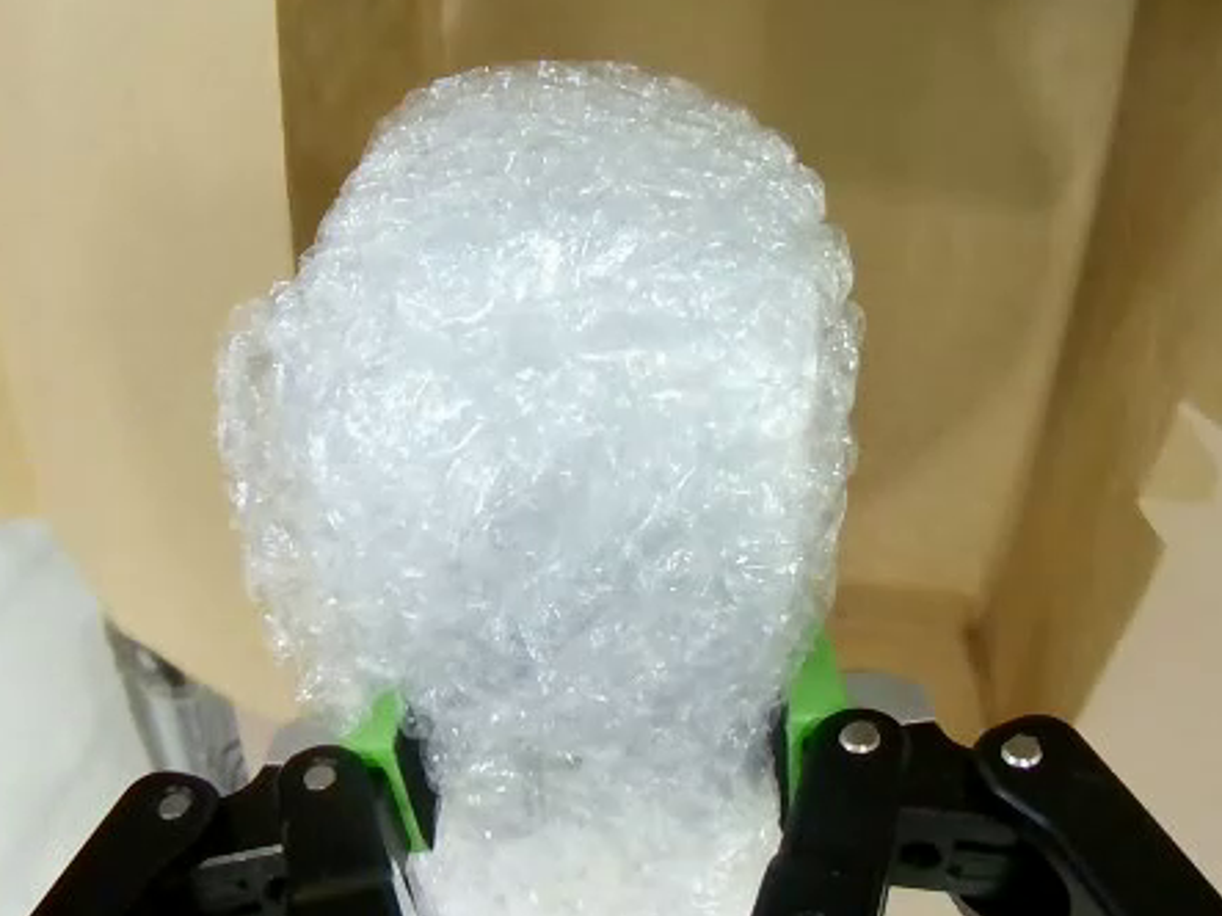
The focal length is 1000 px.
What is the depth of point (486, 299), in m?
0.113
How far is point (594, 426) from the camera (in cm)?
10.9
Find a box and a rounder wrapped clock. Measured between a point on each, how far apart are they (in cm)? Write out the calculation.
Box: pixel (997, 222), depth ~ 25.0 cm
Rounder wrapped clock: pixel (542, 528), depth ~ 11.3 cm
Offset in the image plane ~ 12.5 cm
Depth offset = 25.0 - 11.3 = 13.7 cm
Distance = sqrt(offset in the image plane**2 + depth offset**2) = sqrt(12.5**2 + 13.7**2) = 18.5 cm
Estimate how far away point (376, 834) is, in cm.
9.1
